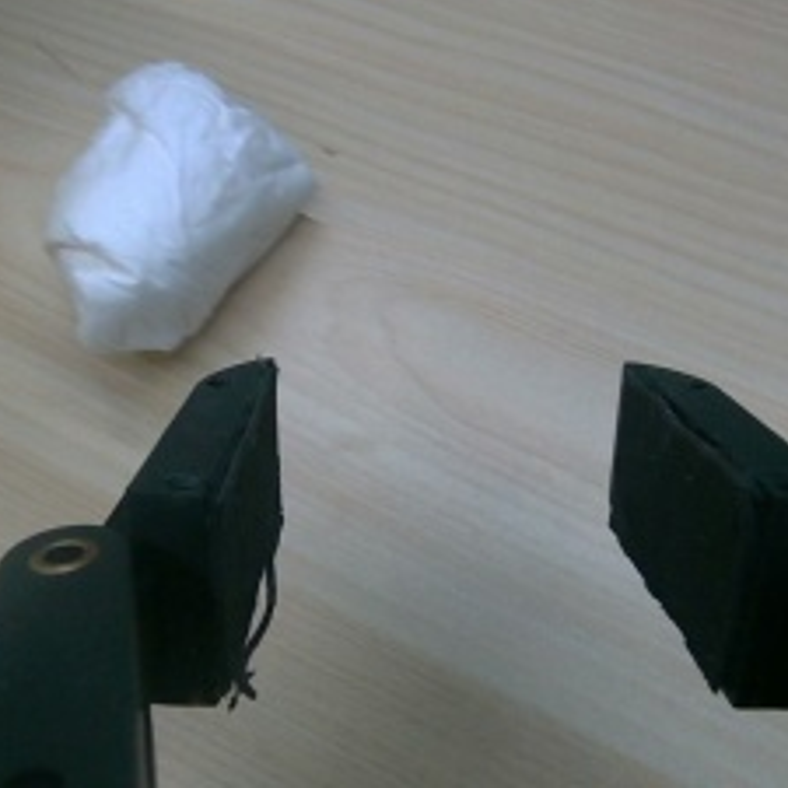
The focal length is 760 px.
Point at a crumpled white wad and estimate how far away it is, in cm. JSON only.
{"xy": [169, 204], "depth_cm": 15.2}
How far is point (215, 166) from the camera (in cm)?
15.9
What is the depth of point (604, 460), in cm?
16.6
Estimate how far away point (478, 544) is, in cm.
15.5
